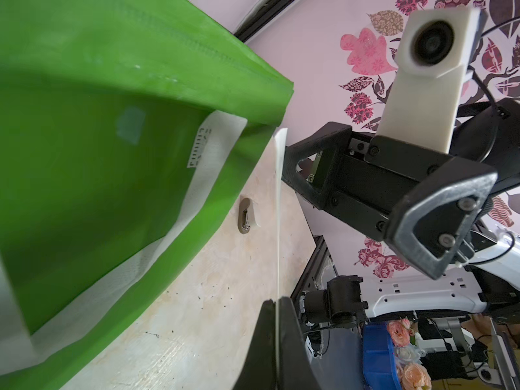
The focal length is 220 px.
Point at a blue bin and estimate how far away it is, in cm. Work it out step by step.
Position in the image: (379, 359)
Opposite edges: (363, 363), (394, 357)
Size in pixels = √((394 − 363)² + (363 − 357)²) = 32 px
Physical size ≈ 9.9 cm
Depth = focal length × physical size / size in pixels = 220 × 9.9 / 32 = 68.1 cm
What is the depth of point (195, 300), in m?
0.305
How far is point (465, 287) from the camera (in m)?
0.380
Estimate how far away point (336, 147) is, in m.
0.165
